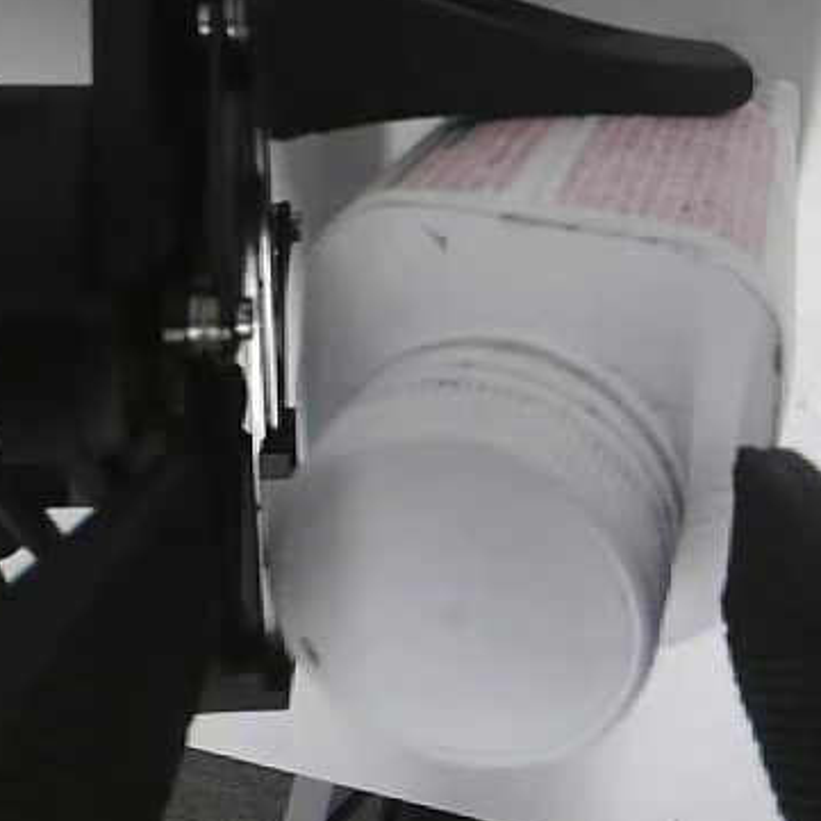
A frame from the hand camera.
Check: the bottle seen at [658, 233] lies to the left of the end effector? No
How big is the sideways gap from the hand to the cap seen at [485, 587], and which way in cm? 0.1 right
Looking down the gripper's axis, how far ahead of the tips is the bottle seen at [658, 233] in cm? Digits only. 1.0
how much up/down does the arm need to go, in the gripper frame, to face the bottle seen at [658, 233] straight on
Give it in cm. 3.1 up
